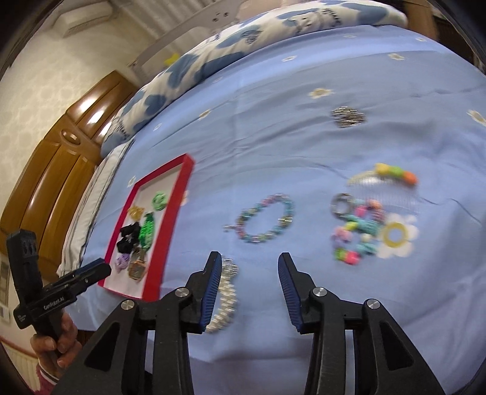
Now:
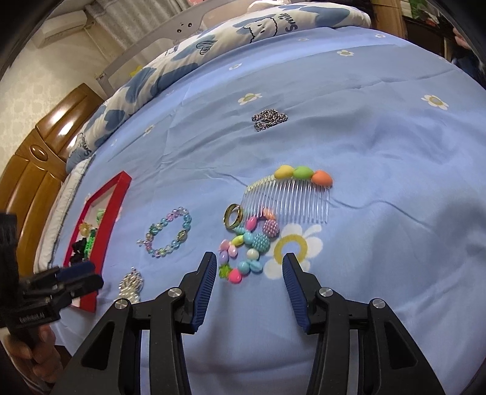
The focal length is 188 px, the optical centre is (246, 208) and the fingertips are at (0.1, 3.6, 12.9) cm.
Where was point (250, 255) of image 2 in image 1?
[365, 239]
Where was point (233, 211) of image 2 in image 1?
[340, 200]
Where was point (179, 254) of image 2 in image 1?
[284, 240]
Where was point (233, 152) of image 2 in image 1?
[321, 145]
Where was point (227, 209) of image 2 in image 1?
[334, 197]
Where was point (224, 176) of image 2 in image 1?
[320, 166]
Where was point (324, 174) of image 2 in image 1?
[411, 174]
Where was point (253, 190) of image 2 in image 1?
[355, 182]
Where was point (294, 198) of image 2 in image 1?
[392, 192]
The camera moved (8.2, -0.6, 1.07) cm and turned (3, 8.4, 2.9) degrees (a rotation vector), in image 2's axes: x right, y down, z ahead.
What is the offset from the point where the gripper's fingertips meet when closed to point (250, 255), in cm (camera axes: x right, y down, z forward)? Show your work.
In image 1: (365, 239)
Lens distortion: too large to triangulate
Depth by eye ~ 14.0 cm
Right of the camera = (x - centre x) * depth / focal length = (250 - 246) * 14.0 / 188 = 0.3 cm
Down from the camera = (y - centre y) * depth / focal length = (255 - 208) * 14.0 / 188 = 3.5 cm
Offset = (right, down, depth) - fingertips = (0.3, 3.5, 14.0) - (0.1, 3.6, 12.9) = (0.2, -0.1, 1.1) cm
Between the fingers? maybe
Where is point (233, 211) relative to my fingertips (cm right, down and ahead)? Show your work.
In image 1: (340, 200)
Lens distortion: too large to triangulate
Depth by eye ~ 18.0 cm
Right of the camera = (x - centre x) * depth / focal length = (233 - 246) * 18.0 / 188 = -1.2 cm
Down from the camera = (y - centre y) * depth / focal length = (211 - 208) * 18.0 / 188 = 0.3 cm
Offset = (right, down, depth) - fingertips = (-1.2, 0.3, 18.0) - (0.1, 3.6, 12.9) = (-1.3, -3.3, 5.1) cm
Between the fingers? no
